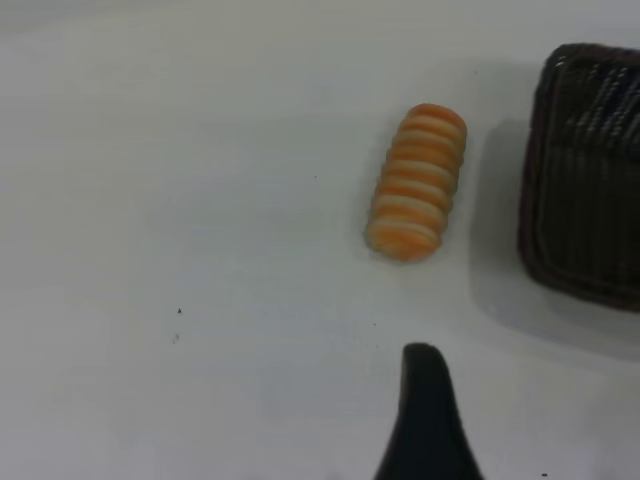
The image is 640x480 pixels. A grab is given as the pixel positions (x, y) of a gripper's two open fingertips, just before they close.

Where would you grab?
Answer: [[361, 197], [460, 215]]

